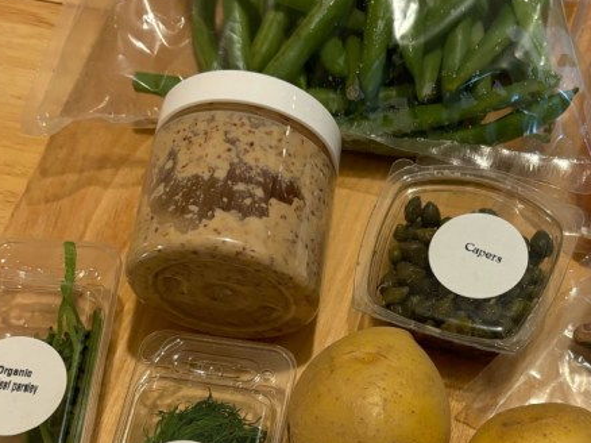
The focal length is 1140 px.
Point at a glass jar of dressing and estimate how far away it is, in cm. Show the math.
Location: (236, 205)
Opposite edges: (220, 332), (252, 73)
Size in the image = sqrt((252 - 220)^2 + (332 - 73)^2) = 261 px
Real size ≈ 8.5 cm
Distance = focal length * real size / size in the image = 1140 * 8.5 / 261 = 37.1 cm
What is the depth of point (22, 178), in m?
0.44
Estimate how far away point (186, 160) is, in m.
0.37
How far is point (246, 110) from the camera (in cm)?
37.1
